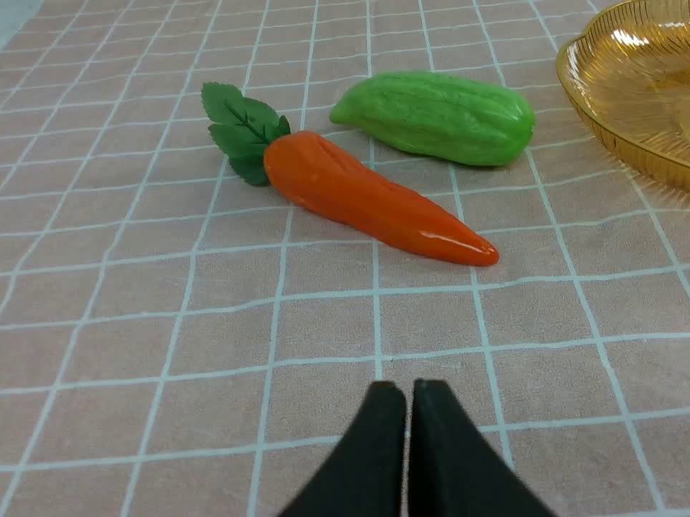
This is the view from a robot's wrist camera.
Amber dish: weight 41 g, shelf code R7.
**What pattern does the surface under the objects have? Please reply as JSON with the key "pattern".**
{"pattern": "grid"}

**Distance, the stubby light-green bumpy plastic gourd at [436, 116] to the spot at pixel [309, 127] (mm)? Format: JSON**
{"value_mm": 111}

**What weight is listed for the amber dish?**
The amber dish's listed weight is 41 g.

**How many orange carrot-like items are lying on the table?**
Just one

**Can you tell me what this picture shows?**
A fake-looking orange carrot with green leaves and a bumpy green vegetable lie on a tablecloth with pale grid lines, with part of an amber see-through dish at the right and dark gripper fingers at the bottom.

